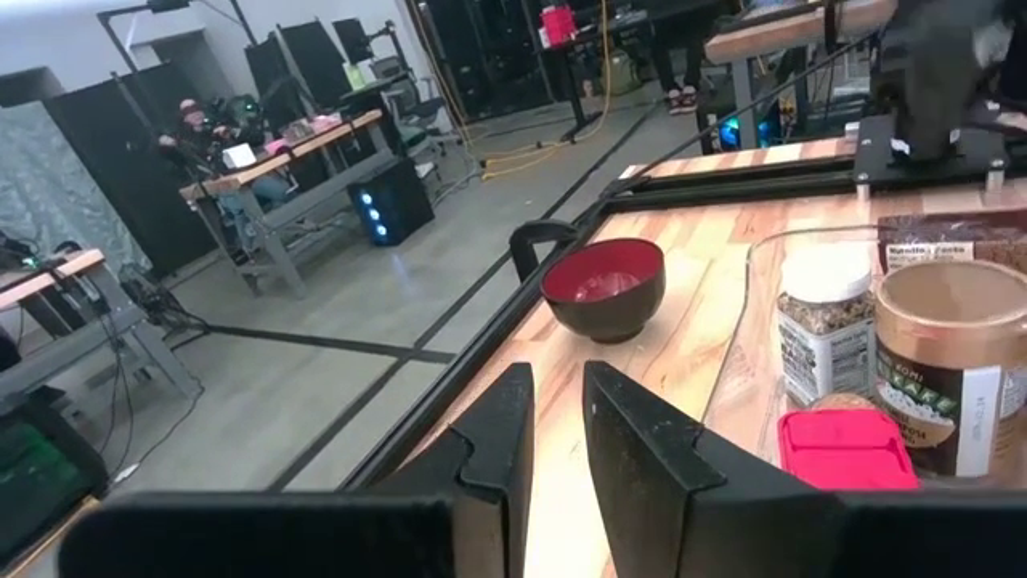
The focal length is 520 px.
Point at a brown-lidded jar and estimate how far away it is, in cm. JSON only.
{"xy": [950, 320], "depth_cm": 23.4}
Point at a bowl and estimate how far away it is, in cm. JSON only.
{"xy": [612, 312], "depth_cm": 43.2}
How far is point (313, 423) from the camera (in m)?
2.169
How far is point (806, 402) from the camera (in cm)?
33.5
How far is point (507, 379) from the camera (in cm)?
9.5
